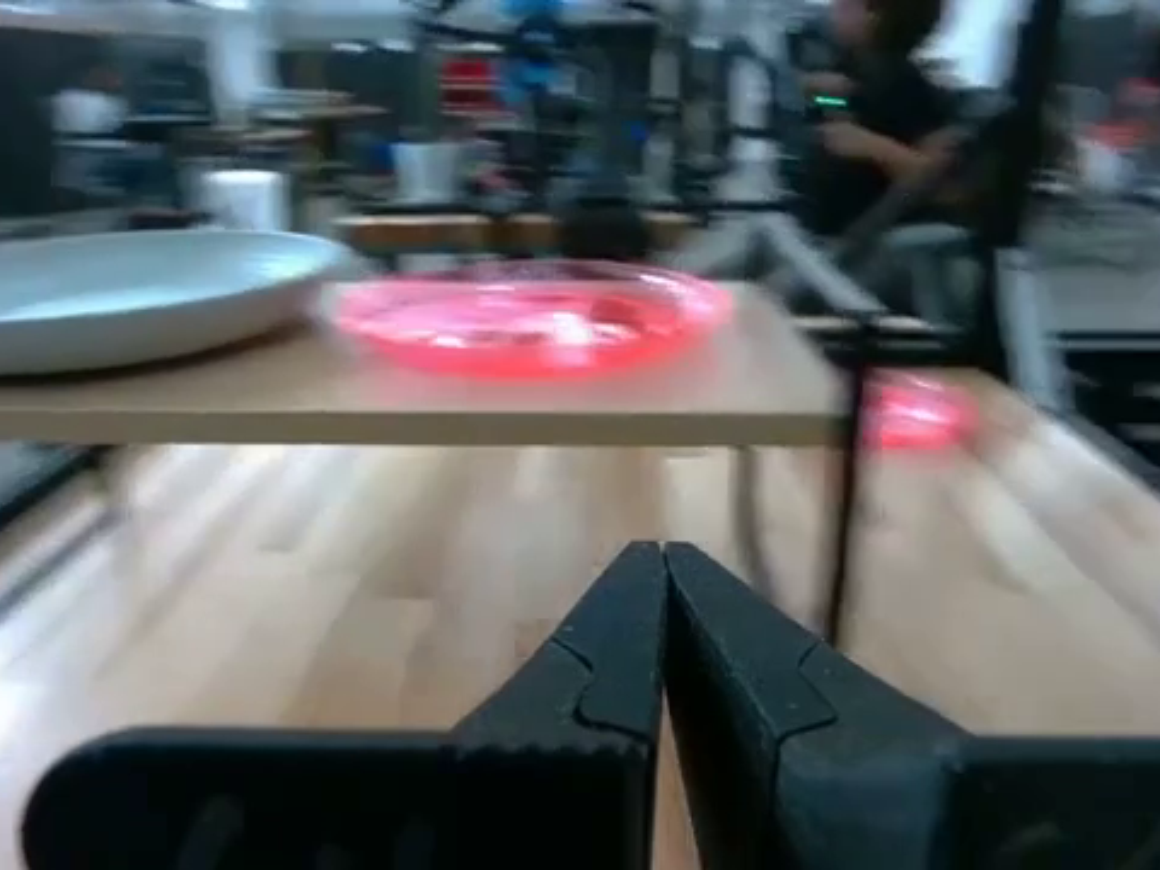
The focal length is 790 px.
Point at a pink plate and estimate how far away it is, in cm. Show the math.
Pixel: (530, 317)
Edges: (337, 319), (723, 319)
Size in the image = 723 - 337 = 386 px
Real size: about 16.4 cm
Depth = focal length * real size / size in the image = 790 * 16.4 / 386 = 33.6 cm
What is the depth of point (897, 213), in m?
0.706
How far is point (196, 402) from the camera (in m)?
0.254
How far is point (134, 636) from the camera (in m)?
0.378
